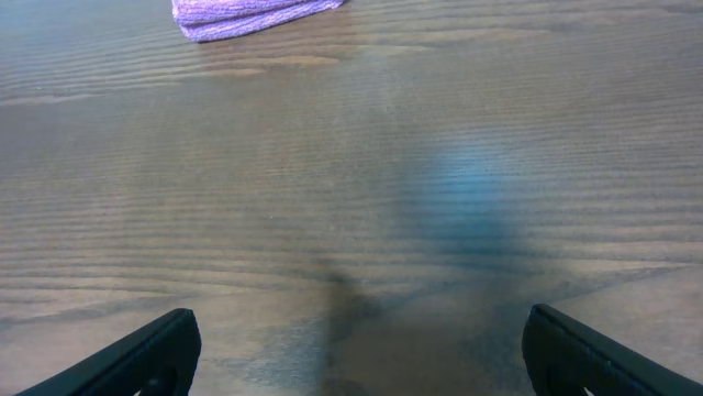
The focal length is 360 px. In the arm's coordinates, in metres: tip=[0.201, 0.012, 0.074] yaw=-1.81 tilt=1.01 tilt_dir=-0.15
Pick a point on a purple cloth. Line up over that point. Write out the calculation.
Purple cloth: pixel (213, 20)
Spot straight below the gripper: (377, 363)
Gap right in the image ≈ -0.131 m
Gap up in the image ≈ 0.264 m
Image right, in the arm's axes = (cos(yaw), sin(yaw)) = (cos(-1.81), sin(-1.81)) = (-0.237, -0.972)
Image up, in the arm's axes = (-sin(yaw), cos(yaw)) = (0.972, -0.237)
Move = gap right × image right + gap up × image up = -0.131 × (-0.237, -0.972) + 0.264 × (0.972, -0.237) = (0.288, 0.065) m
Target = tip + move = (0.201, 0.012) + (0.288, 0.065) = (0.489, 0.077) m
Distance to move = √(0.288² + 0.065²) = 0.295 m
Lined up before the move (within 0.02 m)? 0.295 ≥ 0.02, so no
